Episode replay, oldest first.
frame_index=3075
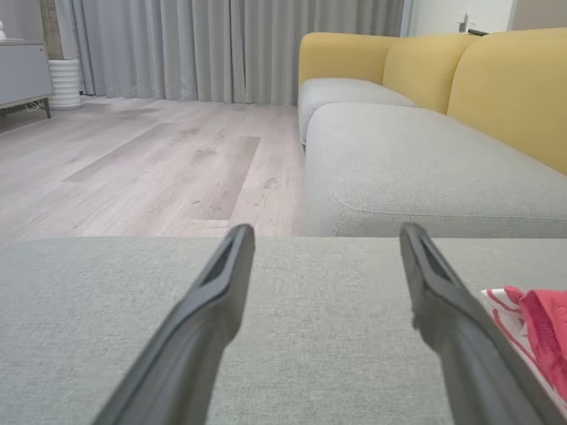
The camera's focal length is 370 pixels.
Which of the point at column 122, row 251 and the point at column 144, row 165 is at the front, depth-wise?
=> The point at column 122, row 251
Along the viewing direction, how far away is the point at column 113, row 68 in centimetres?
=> About 349.8 centimeters
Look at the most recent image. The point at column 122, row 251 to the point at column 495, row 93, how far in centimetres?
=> About 123.3 centimeters
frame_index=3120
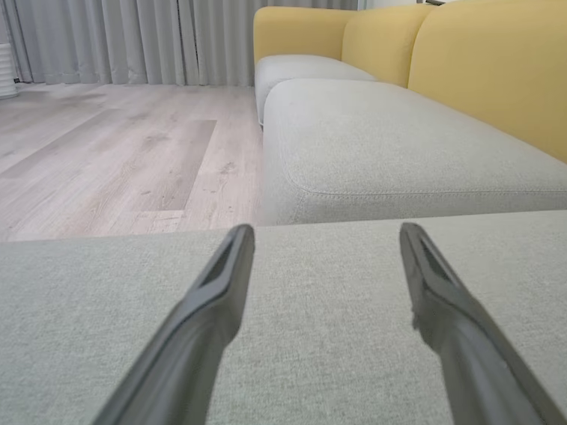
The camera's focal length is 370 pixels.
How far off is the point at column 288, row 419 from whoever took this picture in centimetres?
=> About 16.9 centimeters
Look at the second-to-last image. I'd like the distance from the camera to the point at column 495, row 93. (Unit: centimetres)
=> About 114.3 centimeters
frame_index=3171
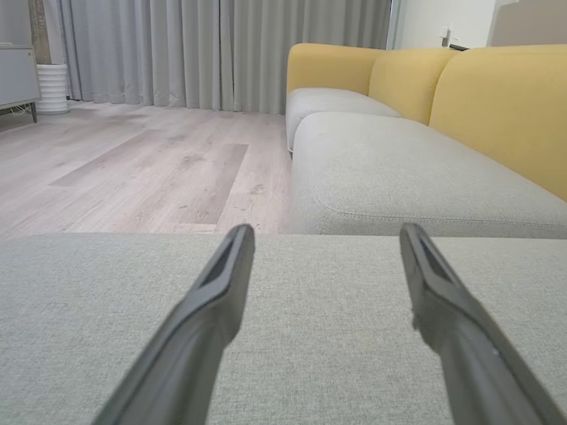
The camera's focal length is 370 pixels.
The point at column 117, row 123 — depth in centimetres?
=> About 276.1 centimeters
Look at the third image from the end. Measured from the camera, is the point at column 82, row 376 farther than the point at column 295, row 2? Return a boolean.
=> False
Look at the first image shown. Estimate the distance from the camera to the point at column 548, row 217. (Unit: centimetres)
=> About 55.4 centimeters
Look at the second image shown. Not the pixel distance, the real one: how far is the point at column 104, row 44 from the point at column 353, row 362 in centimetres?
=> About 374.7 centimeters
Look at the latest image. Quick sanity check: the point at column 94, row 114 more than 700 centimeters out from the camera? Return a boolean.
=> False
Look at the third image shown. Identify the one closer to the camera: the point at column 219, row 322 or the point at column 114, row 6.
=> The point at column 219, row 322
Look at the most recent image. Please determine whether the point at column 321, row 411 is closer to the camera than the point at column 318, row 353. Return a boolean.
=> True
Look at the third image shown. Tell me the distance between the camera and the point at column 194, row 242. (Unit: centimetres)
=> About 43.0 centimeters
